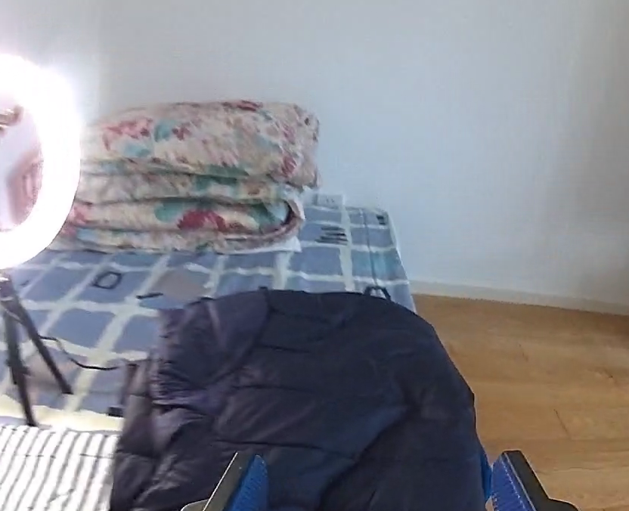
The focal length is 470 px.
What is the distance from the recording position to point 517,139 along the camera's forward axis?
1416 millimetres

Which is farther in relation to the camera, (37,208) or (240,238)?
(240,238)

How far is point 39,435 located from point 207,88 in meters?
1.207

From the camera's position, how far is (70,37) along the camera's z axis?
1158 mm

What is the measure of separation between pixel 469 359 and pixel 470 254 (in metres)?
0.450

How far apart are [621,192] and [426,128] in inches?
29.77

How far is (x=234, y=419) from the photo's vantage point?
12.98 inches

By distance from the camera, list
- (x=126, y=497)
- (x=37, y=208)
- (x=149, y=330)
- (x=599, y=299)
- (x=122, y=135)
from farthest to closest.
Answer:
(x=599, y=299), (x=122, y=135), (x=149, y=330), (x=37, y=208), (x=126, y=497)

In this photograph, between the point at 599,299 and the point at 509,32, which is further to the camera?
the point at 599,299

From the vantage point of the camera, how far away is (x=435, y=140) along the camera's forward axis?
1447 millimetres

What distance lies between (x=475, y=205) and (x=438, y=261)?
23.5cm

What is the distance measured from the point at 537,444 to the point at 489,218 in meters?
0.825

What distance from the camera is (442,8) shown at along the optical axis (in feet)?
4.230

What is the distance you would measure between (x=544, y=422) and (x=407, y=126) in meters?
0.972

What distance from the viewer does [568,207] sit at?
1.475 m

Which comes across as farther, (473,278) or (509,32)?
(473,278)

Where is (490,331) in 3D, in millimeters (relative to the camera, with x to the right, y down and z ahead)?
(558, 234, 1400)

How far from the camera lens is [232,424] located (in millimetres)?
325

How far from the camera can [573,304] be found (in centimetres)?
160.6

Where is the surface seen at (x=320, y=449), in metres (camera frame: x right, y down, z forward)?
(0.003, 0.138, 0.315)

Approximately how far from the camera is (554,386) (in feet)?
3.742

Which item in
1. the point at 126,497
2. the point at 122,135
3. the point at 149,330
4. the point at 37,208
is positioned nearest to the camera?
the point at 126,497

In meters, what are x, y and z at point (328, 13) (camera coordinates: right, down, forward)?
(0.019, -0.765, 1.329)
